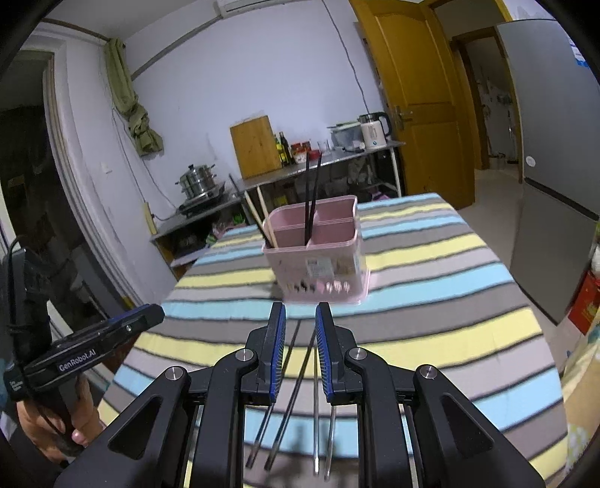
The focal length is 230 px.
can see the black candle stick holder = no
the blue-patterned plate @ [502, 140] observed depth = not found
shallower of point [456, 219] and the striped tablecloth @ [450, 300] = the striped tablecloth @ [450, 300]
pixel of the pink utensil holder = [317, 258]
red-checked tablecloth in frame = no
